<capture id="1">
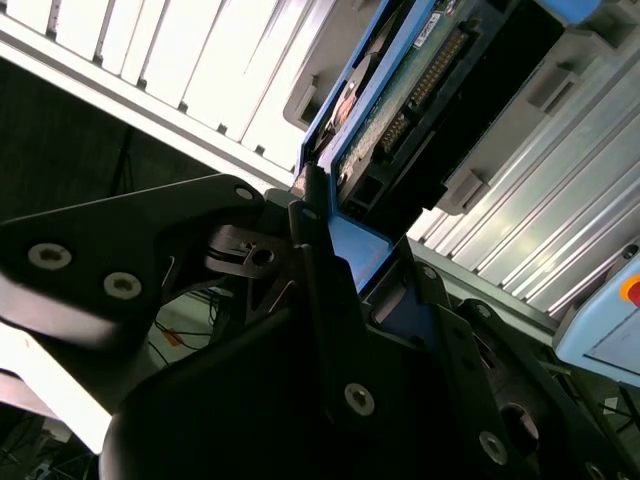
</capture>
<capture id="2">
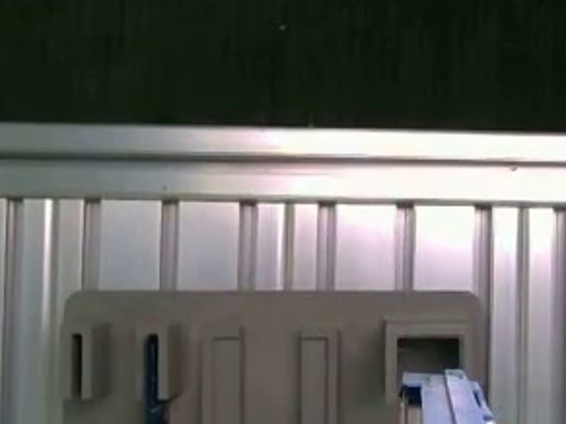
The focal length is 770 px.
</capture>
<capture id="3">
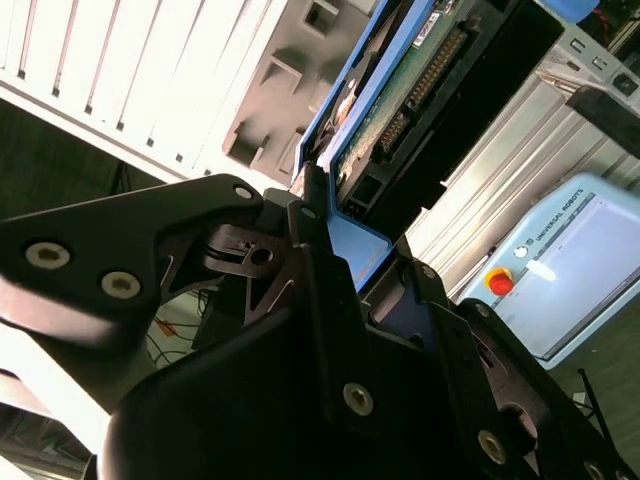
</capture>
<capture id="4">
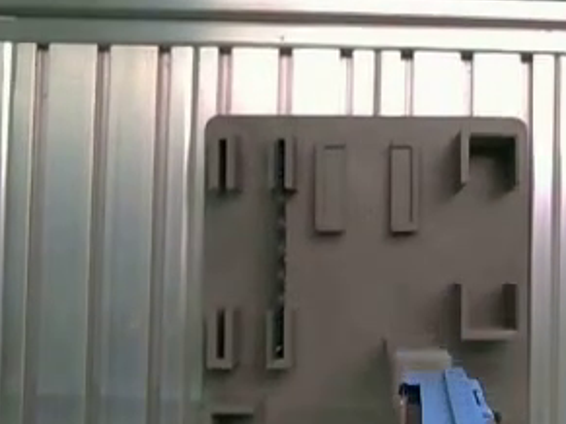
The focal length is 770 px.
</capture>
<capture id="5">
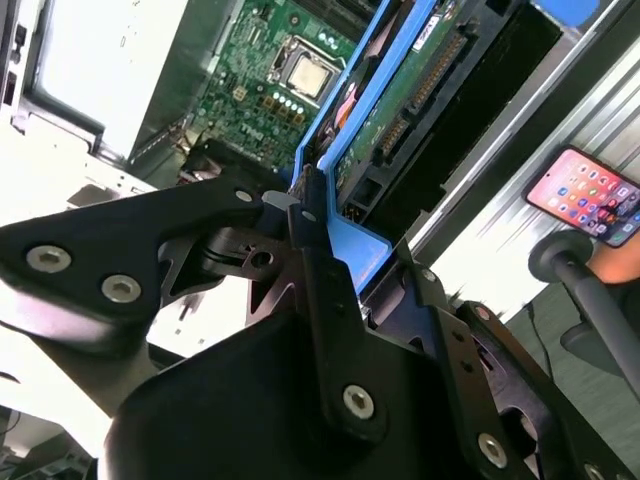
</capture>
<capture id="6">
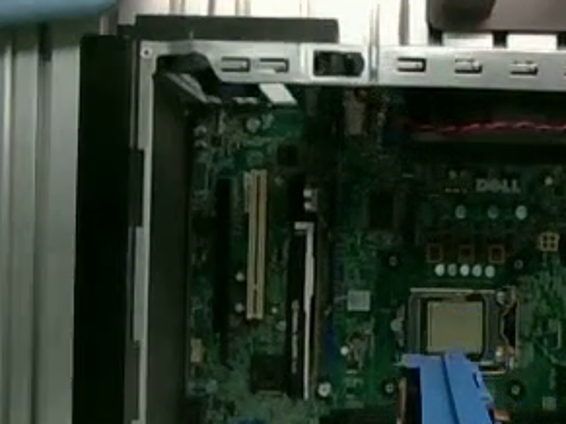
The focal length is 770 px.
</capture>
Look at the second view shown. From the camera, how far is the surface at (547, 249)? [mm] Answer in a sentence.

In camera coordinates, the surface at (547, 249) has a depth of 373 mm.

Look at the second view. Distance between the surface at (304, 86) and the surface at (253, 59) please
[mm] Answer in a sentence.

distance from the surface at (304, 86) to the surface at (253, 59) is roughly 90 mm

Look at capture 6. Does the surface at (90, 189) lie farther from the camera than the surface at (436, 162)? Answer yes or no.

No

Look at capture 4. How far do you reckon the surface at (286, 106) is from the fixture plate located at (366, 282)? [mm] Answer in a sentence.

The 3D distance between the surface at (286, 106) and the fixture plate located at (366, 282) comes to 126 mm.

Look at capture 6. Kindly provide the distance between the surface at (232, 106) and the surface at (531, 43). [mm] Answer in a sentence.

The real-world distance between the surface at (232, 106) and the surface at (531, 43) is approximately 185 mm.

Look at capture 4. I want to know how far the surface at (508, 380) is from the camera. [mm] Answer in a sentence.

From where the picture was taken, the surface at (508, 380) is about 475 mm away.

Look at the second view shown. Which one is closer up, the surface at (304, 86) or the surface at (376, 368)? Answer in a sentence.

Of the surface at (304, 86) and the surface at (376, 368), the lower depth value goes to the surface at (376, 368).

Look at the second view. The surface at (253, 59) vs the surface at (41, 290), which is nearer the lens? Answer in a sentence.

The nearer to the camera, of the surface at (253, 59) and the surface at (41, 290), is the surface at (41, 290).

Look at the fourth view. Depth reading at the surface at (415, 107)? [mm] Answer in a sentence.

The surface at (415, 107) has a depth from the camera of 498 mm.

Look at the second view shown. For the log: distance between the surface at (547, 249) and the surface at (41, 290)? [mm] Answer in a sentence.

The distance from the surface at (547, 249) to the surface at (41, 290) is 256 mm.

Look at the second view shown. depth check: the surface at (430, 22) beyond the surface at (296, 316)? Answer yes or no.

Yes

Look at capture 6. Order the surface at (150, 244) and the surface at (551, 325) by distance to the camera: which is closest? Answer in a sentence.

Of the surface at (150, 244) and the surface at (551, 325), nearest the camera position is the surface at (150, 244).

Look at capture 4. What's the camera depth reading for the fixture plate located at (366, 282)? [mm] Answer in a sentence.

The fixture plate located at (366, 282) sits 486 mm from the camera.

